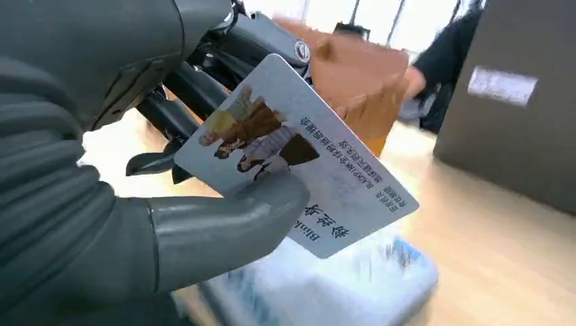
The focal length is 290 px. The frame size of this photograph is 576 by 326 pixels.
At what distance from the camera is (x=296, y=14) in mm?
683
